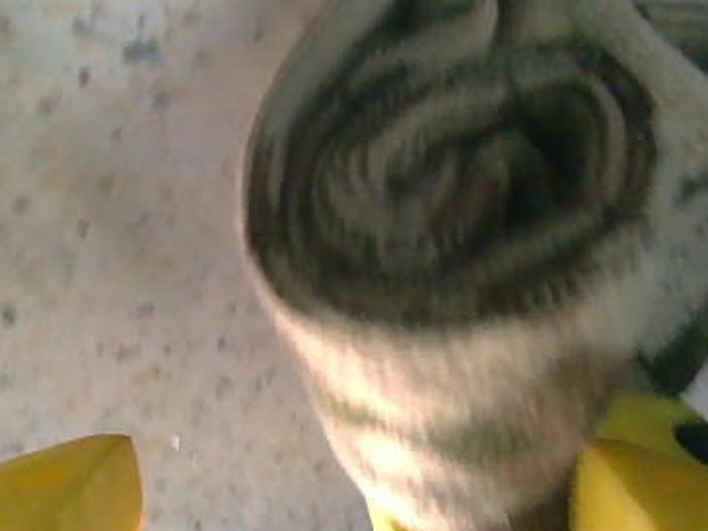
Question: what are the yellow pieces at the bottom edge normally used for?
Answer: gripping and picking things up

Question: The point near <460, 183> closer than 1 inch to the lens? Answer yes or no.
Answer: no

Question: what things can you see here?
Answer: a rolled-up piece of fabric, a speckled pale surface and some yellow gripper tips.

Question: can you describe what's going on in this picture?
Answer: a rolled-up piece of beige and dark fabric is seen up close, with its spiral end facing the camera. it's over a pale, speckled surface, and yellow gripper tips poke in at the bottom left and right. the picture is a bit blurry.

Question: Distance of the spot at <144, 176> from the lens? Answer in inches.
Answer: The spot at <144, 176> sits about 3.7 inches away.

Question: Camera distance of the spot at <318, 49>? Answer in inches.
Answer: Somewhere near 3.4 inches.

